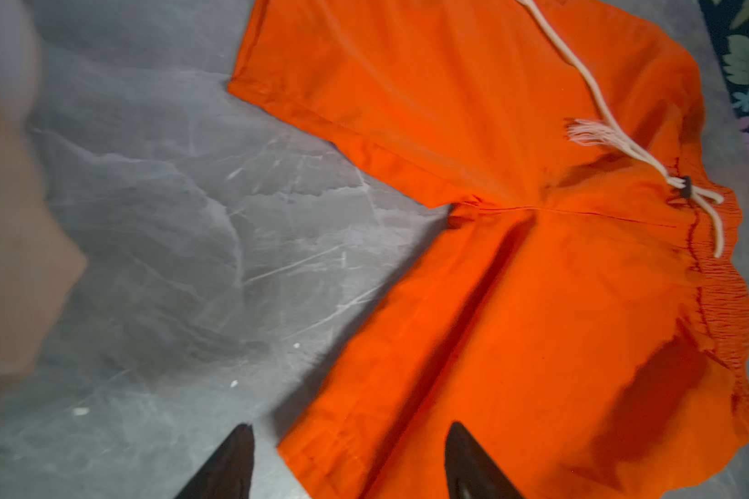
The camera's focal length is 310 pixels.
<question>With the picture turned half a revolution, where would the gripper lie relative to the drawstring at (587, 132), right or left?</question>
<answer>Right</answer>
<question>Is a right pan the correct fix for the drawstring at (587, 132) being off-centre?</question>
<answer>Yes</answer>
